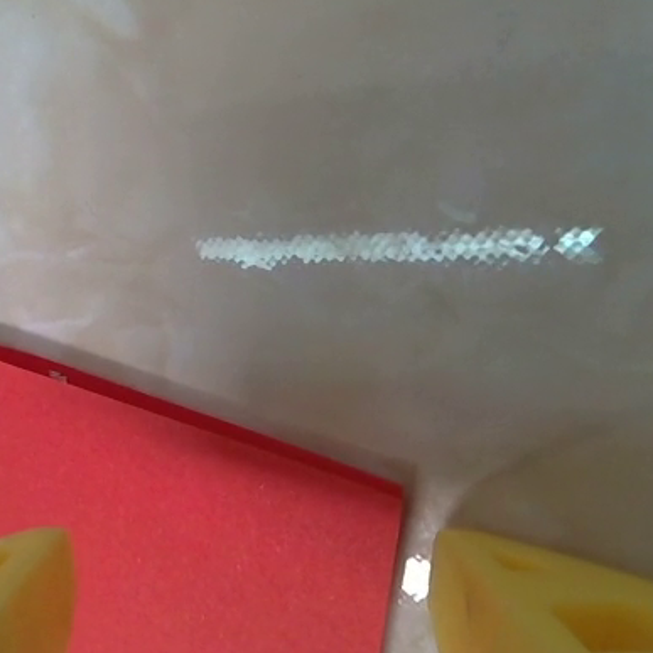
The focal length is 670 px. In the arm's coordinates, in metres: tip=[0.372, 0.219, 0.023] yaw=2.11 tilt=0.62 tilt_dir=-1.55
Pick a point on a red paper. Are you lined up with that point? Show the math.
Red paper: at (237, 554)
Spot straight below the gripper: (296, 523)
Gap right in the image ~ -0.011 m
Gap up in the image ~ -0.009 m
Image right, in the arm's axes = (cos(yaw), sin(yaw)) = (cos(2.11), sin(2.11)) = (-0.513, 0.858)
Image up, in the arm's axes = (-sin(yaw), cos(yaw)) = (-0.858, -0.513)
Move = gap right * image right + gap up * image up = -0.011 * (-0.513, 0.858) + (-0.009) * (-0.858, -0.513) = (0.013, -0.005) m
Goal = tip + move = (0.372, 0.219) + (0.013, -0.005) = (0.385, 0.214) m
Length of the move = sqrt(0.013**2 + (-0.005)**2) = 0.014 m
Lined up (within 0.02 m)? 0.014 < 0.02, so yes
